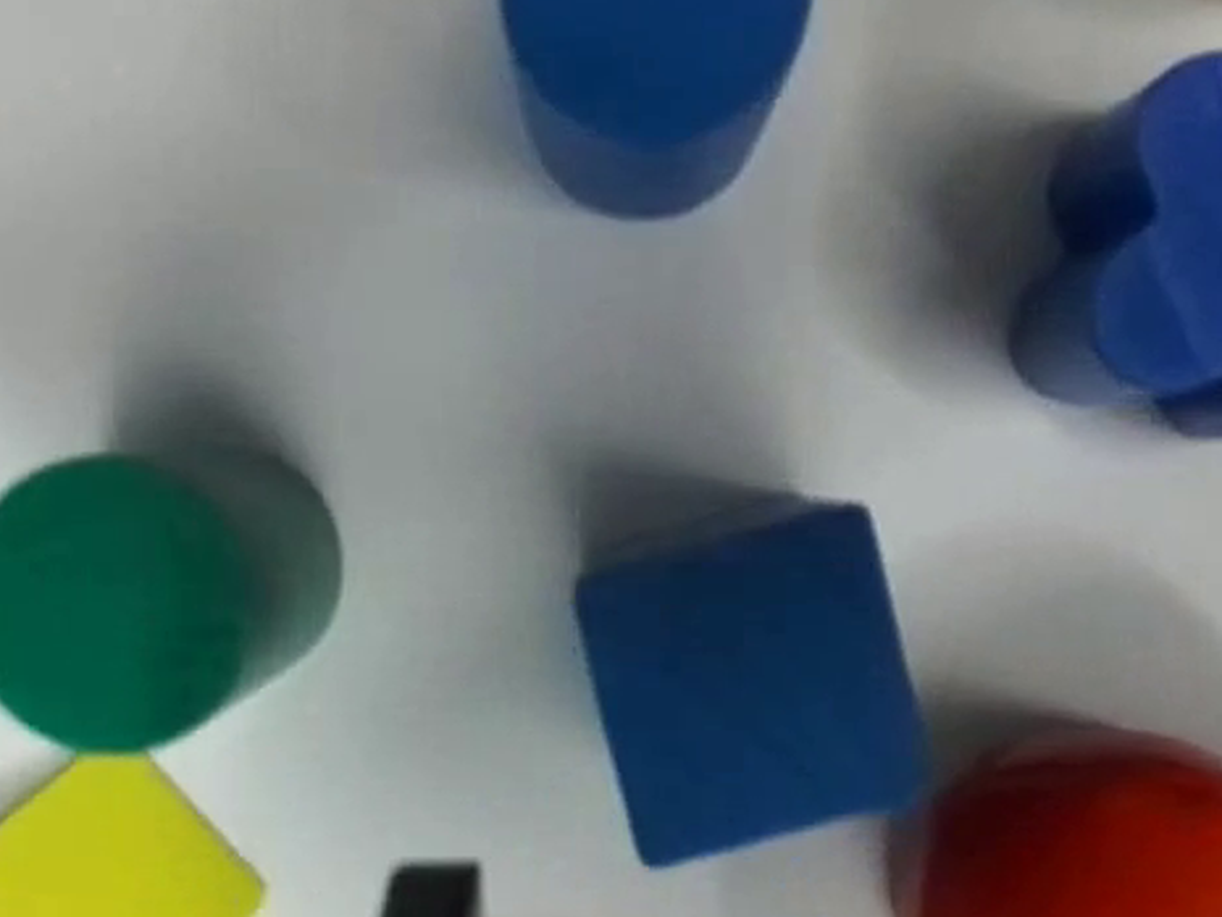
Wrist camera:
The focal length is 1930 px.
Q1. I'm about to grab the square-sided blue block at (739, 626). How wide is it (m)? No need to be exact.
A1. 0.03

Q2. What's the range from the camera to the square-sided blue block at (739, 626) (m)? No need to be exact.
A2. 0.19

